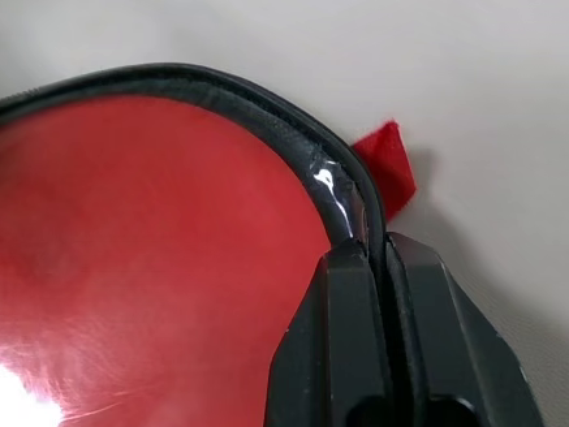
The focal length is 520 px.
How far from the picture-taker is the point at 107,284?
12.1 cm

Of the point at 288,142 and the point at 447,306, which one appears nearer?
the point at 447,306

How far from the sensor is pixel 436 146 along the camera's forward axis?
139 millimetres

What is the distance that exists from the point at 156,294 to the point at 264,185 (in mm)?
34

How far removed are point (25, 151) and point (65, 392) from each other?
7.0 centimetres

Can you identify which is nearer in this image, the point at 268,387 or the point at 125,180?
the point at 268,387

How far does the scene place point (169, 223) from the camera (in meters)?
0.122

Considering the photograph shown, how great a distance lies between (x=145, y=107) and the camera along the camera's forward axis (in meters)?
0.139

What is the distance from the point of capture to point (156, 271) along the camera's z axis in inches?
4.65

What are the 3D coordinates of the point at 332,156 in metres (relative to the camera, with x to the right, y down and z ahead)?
(0.011, -0.012, 0.113)

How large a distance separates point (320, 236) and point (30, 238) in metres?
0.076

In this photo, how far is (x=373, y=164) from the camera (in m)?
0.126

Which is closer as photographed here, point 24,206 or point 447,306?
point 447,306

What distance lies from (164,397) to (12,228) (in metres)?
0.065

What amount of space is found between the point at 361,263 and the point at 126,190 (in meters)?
0.073

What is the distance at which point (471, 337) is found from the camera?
6.6 cm

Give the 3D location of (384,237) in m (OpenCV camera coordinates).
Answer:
(0.018, 0.004, 0.090)

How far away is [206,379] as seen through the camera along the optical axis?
0.105 m

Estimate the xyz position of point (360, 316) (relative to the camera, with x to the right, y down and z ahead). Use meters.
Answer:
(0.010, 0.014, 0.068)

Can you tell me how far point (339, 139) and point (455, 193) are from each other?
0.039 metres

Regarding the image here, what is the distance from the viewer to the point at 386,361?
0.063 metres
